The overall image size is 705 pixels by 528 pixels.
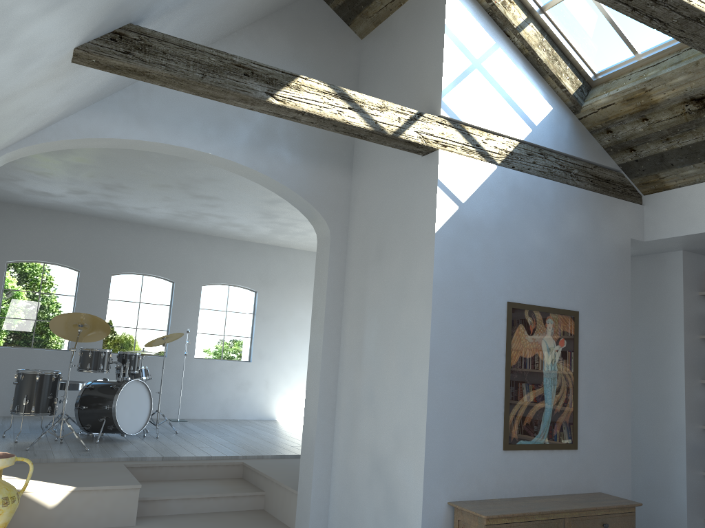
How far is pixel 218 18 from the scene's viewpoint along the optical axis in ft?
14.1

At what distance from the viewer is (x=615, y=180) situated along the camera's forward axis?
520 centimetres

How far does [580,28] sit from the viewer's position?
15.3 feet

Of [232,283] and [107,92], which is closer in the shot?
[107,92]

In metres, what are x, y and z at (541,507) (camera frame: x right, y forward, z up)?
(1.24, 4.02, -1.61)

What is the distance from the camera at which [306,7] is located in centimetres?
535

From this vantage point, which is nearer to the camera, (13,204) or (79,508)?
(79,508)

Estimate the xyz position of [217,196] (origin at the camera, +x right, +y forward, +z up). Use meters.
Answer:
(-1.65, 7.47, 0.82)

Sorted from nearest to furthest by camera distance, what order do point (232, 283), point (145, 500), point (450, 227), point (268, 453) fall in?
point (450, 227), point (145, 500), point (268, 453), point (232, 283)

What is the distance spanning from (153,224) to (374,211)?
18.1ft

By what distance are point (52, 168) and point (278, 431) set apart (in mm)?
4577

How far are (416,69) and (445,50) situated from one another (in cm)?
34

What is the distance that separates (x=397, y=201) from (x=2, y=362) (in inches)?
261

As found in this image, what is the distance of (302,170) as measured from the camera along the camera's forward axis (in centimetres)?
516

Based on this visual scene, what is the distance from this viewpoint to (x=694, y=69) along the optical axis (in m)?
4.13

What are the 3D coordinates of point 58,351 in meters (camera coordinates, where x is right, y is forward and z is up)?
(-4.21, 8.75, -1.26)

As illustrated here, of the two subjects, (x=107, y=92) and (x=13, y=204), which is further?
(x=13, y=204)

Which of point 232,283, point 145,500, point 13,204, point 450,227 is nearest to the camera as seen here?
point 450,227

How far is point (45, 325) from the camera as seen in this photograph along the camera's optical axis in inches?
346

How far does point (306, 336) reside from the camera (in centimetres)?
1065

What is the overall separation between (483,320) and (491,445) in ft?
2.84

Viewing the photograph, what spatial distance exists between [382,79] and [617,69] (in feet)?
6.06

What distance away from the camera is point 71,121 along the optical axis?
14.2 ft
